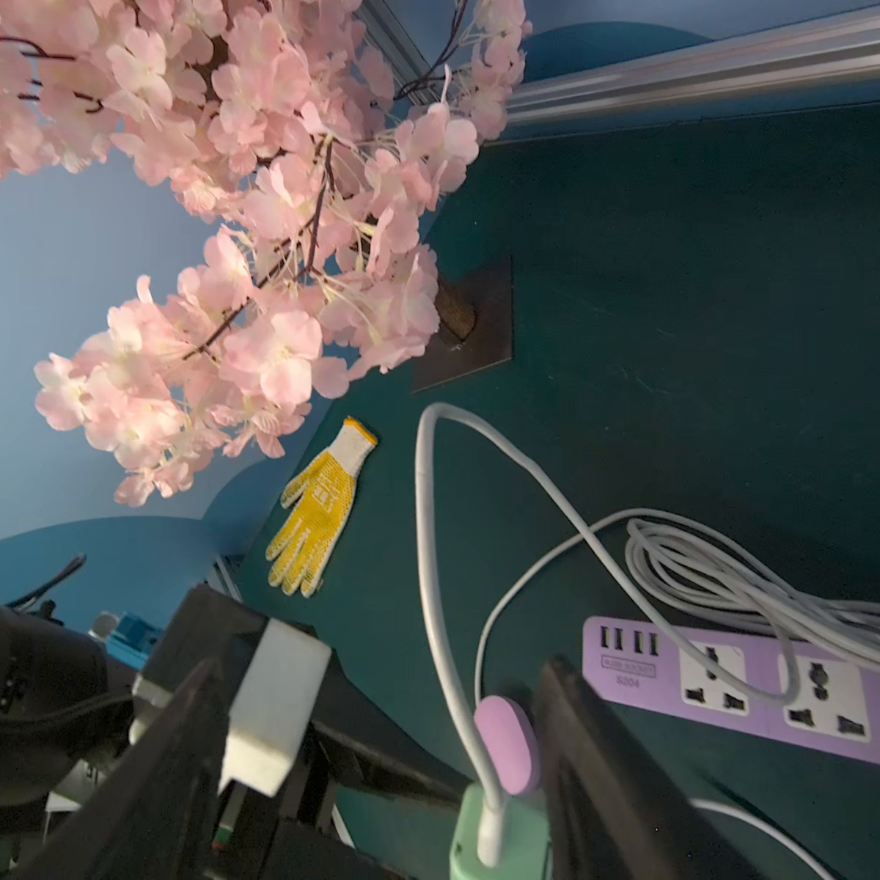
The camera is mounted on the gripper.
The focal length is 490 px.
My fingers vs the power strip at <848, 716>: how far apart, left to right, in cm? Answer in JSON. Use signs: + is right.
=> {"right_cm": 24.5}
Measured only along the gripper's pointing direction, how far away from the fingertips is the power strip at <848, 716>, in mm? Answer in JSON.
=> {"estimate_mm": 102}
